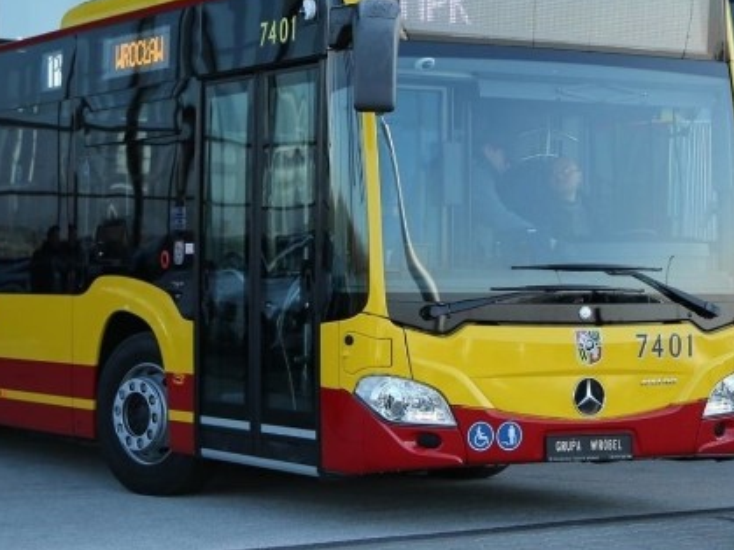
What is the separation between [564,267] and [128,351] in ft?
10.2

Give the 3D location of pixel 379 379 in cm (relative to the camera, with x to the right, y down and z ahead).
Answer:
(6, 54, 1005)

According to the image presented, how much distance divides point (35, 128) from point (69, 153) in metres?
0.59

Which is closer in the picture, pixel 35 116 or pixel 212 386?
pixel 212 386

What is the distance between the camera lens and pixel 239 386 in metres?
11.0

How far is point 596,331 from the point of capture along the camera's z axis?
1040 centimetres

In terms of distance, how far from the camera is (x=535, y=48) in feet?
34.6

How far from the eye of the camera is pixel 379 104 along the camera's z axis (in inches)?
379

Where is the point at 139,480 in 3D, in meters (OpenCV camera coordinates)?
(-1.40, 1.27, 12.08)

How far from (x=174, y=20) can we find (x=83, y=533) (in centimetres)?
327

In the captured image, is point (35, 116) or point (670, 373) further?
point (35, 116)

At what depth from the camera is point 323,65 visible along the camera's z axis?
10361 millimetres

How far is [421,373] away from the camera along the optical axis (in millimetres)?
10068

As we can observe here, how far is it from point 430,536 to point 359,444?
63 cm

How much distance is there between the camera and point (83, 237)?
12.7 m

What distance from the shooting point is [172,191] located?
38.3 feet

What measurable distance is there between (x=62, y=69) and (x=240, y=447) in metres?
3.47

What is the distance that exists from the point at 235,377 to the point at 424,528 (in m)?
1.37

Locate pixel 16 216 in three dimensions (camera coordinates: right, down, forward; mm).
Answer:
(-2447, -410, 13635)

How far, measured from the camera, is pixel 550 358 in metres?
10.3

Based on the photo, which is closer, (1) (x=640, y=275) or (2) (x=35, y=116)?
(1) (x=640, y=275)
